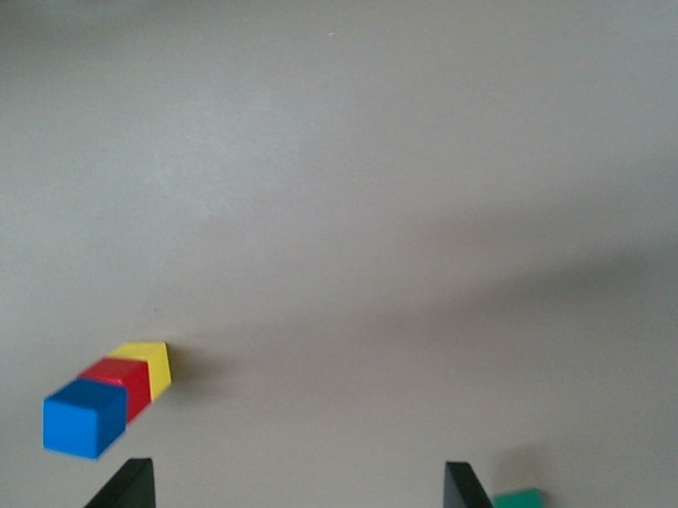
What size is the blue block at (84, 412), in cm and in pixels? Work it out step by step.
Real size ≈ 6.6 cm
Edge pixels: (76, 454), (91, 380)
Size in the image = √((91 - 76)² + (454 - 380)²) = 76 px
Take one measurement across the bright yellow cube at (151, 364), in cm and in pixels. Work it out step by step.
Real size ≈ 6.4 cm
Edge pixels: (130, 342), (170, 383)
Size in the image = √((170 - 130)² + (383 - 342)²) = 57 px
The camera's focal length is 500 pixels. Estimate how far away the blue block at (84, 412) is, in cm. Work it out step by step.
Depth = focal length × real size / size in the image = 500 × 6.6 / 76 = 43.4 cm
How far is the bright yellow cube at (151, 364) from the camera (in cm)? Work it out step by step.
Depth = focal length × real size / size in the image = 500 × 6.4 / 57 = 56.1 cm
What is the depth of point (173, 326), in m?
0.535
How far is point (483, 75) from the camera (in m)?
0.436
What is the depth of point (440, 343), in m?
0.504
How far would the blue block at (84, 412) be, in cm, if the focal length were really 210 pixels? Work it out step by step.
Depth = focal length × real size / size in the image = 210 × 6.6 / 76 = 18.2 cm
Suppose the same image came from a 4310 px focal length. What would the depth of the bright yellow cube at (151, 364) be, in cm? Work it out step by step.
Depth = focal length × real size / size in the image = 4310 × 6.4 / 57 = 483.9 cm
